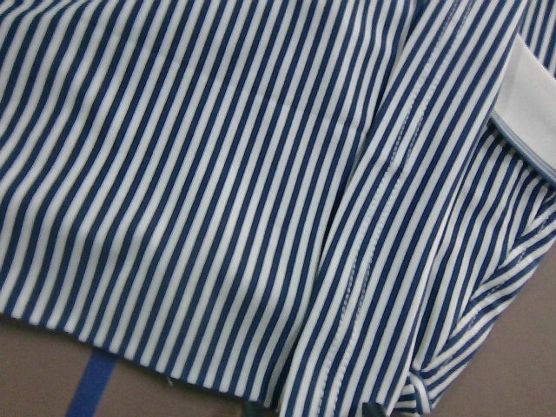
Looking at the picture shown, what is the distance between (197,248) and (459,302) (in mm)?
119

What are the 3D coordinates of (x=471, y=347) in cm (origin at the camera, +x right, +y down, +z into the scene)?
(8.6, 6.3, 17.9)

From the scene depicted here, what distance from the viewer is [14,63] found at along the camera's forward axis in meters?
0.16

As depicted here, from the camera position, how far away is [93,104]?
0.16 metres

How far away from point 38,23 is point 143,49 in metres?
0.04

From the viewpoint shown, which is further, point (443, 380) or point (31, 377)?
point (443, 380)

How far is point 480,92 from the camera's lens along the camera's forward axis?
0.611ft

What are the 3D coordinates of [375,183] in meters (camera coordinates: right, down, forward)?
(0.043, -0.010, 0.178)

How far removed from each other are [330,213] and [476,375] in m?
0.10

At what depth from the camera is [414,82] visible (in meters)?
0.19

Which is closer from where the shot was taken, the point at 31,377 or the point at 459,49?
the point at 31,377

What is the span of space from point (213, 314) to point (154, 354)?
2.8cm

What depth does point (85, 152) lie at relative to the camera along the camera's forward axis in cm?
16.3

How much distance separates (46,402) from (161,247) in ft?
0.24

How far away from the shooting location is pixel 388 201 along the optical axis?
0.18m

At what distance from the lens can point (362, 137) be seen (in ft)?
0.60

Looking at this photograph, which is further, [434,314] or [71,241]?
[434,314]

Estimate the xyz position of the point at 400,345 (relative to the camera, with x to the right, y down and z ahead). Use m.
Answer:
(0.051, 0.058, 0.169)

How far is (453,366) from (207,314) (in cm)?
11.0

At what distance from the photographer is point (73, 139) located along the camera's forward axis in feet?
0.53

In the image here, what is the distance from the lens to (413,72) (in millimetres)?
186
